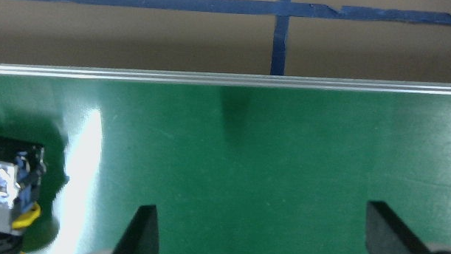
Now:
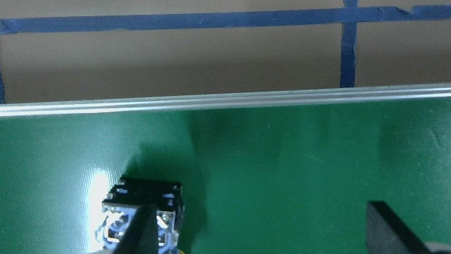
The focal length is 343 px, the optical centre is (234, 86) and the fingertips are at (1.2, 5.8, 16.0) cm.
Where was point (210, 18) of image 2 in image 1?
out of view
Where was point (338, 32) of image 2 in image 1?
[271, 23]
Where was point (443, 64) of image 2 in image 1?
[368, 62]
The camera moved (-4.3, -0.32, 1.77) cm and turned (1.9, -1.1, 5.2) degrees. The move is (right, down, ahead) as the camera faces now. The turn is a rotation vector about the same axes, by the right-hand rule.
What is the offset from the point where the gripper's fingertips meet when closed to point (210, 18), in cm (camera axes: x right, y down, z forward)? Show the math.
Same point in image 1: out of view, so can't triangulate
Estimated depth ≈ 23.2 cm
Right of the camera = (x − centre x) × depth ÷ focal length = (210 − 234) × 23.2 ÷ 343 = -1.6 cm
Down from the camera = (y − centre y) × depth ÷ focal length = (18 − 86) × 23.2 ÷ 343 = -4.6 cm
Offset = (right, down, depth) − fingertips = (-1.6, -4.6, 23.2) − (1.2, 5.8, 16.0) = (-2.8, -10.4, 7.2) cm
If I closed now, would that point be between the fingertips? no
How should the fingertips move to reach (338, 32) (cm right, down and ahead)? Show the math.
Same point in image 1: (271, 23)
Lens distortion: small
Corrected for the turn = (271, 23) rotated by (-1.9, 1.1, -5.2) degrees = (272, 31)
Parallax in x = 272 − 338 = -66 px
Pixels from centre = 272 − 234 = 38 px
Depth = (focal length × move right − pixels from centre × move ahead) ÷ parallax = (343 × (-4.3) − 38 × 1.77) ÷ (-66) = (-1474.9 − 67.26) ÷ (-66) = -1542.16 ÷ (-66) = 23.4 cm
Right of the camera = (x − centre x) × depth ÷ focal length = (338 − 234) × 23.4 ÷ 343 = 7.1 cm
Down from the camera = (y − centre y) × depth ÷ focal length = (32 − 86) × 23.4 ÷ 343 = -3.7 cm
Offset = (right, down, depth) − fingertips = (7.1, -3.7, 23.4) − (1.2, 5.8, 16.0) = (5.9, -9.5, 7.4) cm
If I closed now, would that point be between the fingertips? no
